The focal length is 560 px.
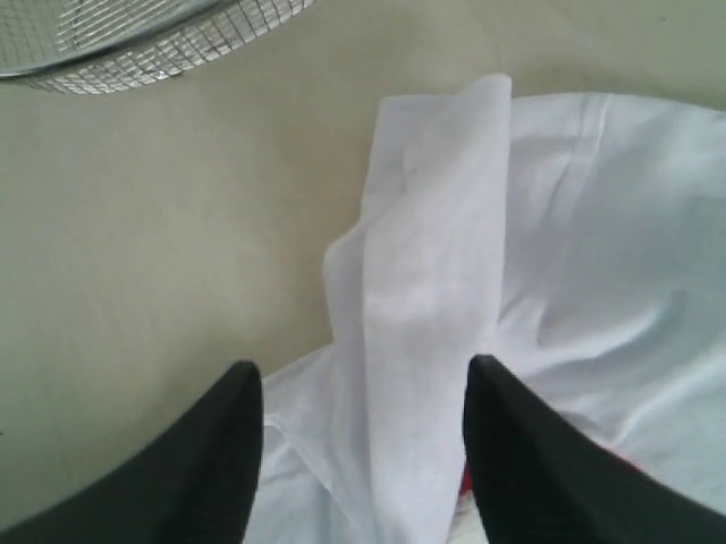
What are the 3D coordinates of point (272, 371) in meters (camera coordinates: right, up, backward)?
(-0.032, -0.046, -0.206)

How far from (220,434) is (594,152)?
0.561 ft

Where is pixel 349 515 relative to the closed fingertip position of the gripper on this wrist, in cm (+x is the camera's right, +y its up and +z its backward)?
(-0.5, -5.0, -5.5)

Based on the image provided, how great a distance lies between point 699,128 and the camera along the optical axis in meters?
0.20

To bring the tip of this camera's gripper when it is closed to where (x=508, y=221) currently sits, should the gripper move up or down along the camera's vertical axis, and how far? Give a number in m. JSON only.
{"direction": "up", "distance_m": 0.043}

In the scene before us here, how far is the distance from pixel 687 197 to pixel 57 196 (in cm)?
26.5

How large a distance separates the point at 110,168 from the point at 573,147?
20.5cm

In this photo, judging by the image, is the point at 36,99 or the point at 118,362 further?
the point at 36,99

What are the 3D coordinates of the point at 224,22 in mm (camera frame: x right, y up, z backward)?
(-53, 88, -219)

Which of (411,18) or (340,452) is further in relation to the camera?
(411,18)

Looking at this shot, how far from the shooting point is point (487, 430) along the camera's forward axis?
0.10 metres

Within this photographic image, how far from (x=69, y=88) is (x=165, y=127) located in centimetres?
4.3

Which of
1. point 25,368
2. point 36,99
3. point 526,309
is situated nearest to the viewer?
point 526,309

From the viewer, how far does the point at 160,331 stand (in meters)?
0.22

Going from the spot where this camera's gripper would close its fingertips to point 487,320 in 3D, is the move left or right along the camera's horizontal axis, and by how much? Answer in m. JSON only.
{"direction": "right", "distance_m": 0.040}

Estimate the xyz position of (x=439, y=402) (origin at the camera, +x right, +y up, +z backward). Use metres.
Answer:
(0.026, -0.051, -0.183)

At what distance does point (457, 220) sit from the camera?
196 mm

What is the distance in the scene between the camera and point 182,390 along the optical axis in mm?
211

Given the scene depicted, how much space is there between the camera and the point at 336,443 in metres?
0.19

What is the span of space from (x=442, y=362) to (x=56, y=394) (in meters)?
0.15

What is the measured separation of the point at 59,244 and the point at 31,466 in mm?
94

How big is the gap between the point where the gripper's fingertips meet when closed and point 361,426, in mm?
71

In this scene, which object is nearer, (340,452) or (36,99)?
(340,452)

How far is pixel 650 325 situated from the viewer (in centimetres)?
17.5

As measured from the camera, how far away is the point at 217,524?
3.44 inches

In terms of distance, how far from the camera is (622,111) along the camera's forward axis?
0.21 m

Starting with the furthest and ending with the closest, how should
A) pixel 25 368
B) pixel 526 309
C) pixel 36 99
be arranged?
pixel 36 99 > pixel 25 368 > pixel 526 309
